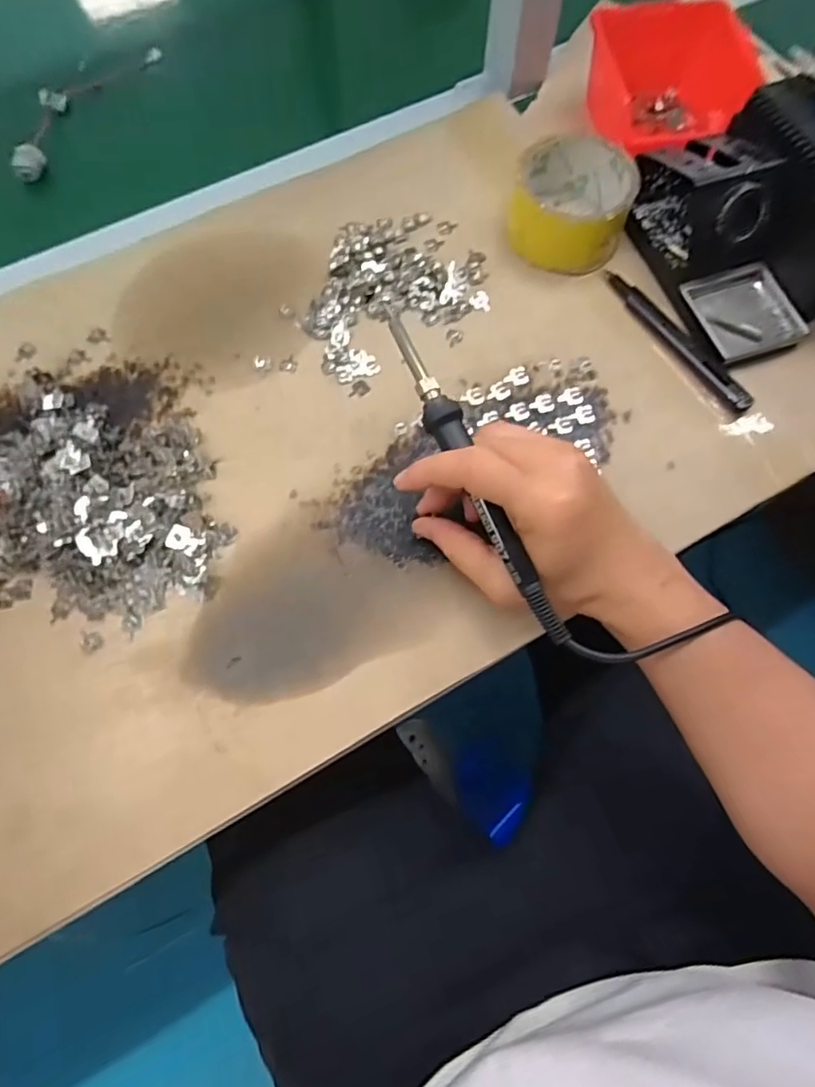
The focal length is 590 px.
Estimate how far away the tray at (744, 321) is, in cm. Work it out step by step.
Edge pixels: (720, 273), (770, 355)
Actual size across the view ~ 6.8 cm
Size in the image = sqrt((770 - 720)**2 + (355 - 273)**2) = 96 px
Depth = focal length * actual size / size in the image = 590 * 6.8 / 96 = 41.8 cm
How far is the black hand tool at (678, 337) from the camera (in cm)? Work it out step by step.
Edge pixels: (609, 272), (747, 411)
Actual size across the view ~ 13.8 cm
Size in the image = sqrt((747 - 609)**2 + (411 - 272)**2) = 196 px
Depth = focal length * actual size / size in the image = 590 * 13.8 / 196 = 41.5 cm
